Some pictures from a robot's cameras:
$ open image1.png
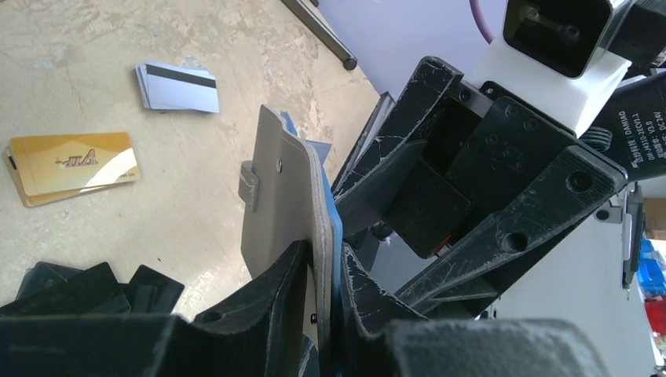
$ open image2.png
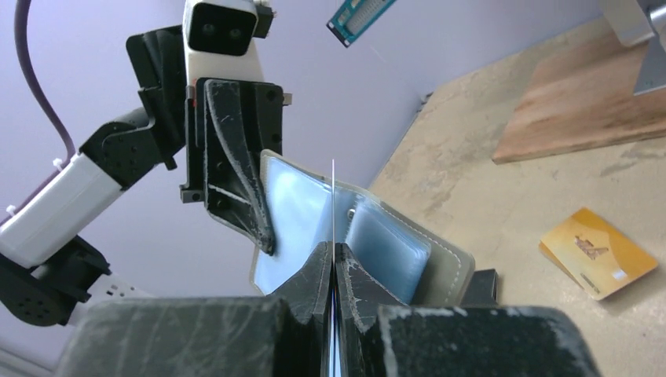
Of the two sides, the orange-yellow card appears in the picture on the right.
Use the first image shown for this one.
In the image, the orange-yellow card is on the left.
